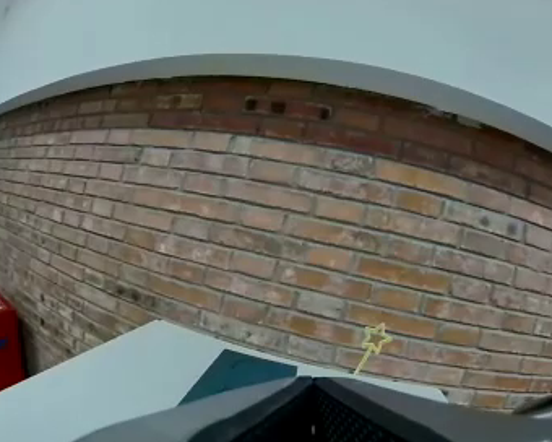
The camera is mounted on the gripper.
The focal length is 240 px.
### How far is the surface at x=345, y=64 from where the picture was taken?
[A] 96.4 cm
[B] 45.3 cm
[B] 45.3 cm

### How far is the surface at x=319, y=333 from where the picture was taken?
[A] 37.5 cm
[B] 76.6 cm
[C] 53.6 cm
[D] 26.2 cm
[C] 53.6 cm

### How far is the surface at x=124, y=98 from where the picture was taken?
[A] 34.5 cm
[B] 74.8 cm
[B] 74.8 cm

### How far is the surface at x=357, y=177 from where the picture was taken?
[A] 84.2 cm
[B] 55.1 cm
[B] 55.1 cm

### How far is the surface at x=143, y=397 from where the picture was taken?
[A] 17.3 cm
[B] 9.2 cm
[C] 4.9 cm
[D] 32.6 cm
[D] 32.6 cm

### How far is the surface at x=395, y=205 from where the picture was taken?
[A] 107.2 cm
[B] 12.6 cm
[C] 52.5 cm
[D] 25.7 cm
[C] 52.5 cm

